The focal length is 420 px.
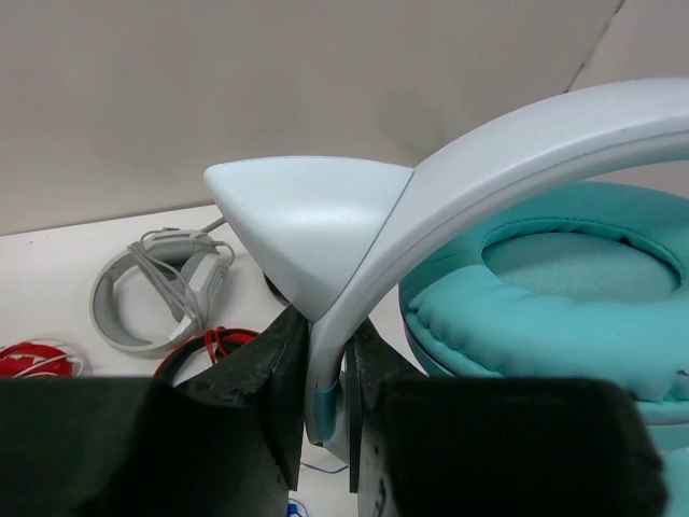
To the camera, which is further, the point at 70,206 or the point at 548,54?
the point at 548,54

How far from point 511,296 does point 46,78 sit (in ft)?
2.02

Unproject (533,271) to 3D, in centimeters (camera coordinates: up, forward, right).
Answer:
(-0.3, 11.9, 5.4)

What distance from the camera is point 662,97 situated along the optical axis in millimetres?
77

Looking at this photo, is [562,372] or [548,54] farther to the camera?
[548,54]

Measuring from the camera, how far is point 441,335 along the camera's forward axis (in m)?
0.11

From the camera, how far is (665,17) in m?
0.64

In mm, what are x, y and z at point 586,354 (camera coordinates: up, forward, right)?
(-21, 97, 56)

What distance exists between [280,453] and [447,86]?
0.76 meters

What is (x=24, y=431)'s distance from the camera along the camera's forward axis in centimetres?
3.2

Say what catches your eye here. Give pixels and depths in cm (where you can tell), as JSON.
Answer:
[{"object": "teal padded cup", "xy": [560, 297]}, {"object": "white pointed ear", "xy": [306, 221], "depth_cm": 10.1}, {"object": "band", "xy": [517, 151]}]

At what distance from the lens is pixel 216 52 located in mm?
549

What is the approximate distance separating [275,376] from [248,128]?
0.65 metres

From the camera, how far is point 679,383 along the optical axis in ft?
0.31

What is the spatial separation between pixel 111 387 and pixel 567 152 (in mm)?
81

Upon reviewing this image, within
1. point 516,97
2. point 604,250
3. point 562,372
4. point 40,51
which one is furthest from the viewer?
point 516,97

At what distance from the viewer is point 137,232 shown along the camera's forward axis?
73.6cm

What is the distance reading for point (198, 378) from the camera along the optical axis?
81 millimetres
